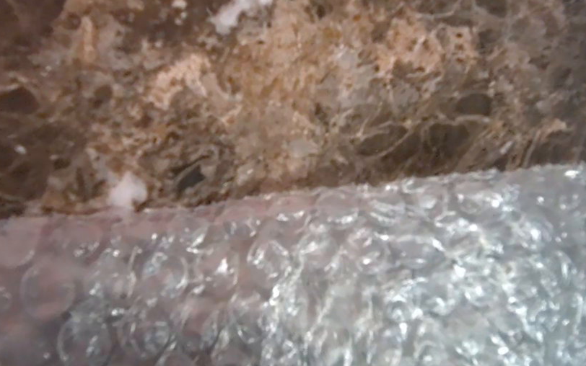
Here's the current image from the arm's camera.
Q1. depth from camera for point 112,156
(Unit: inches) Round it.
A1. 4 inches

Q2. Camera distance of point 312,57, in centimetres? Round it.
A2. 12 centimetres

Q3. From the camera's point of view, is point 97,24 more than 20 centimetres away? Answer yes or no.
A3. No

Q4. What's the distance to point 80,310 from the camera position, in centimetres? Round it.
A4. 9 centimetres

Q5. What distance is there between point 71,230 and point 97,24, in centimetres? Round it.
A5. 4 centimetres

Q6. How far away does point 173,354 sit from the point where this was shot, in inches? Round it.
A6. 4 inches

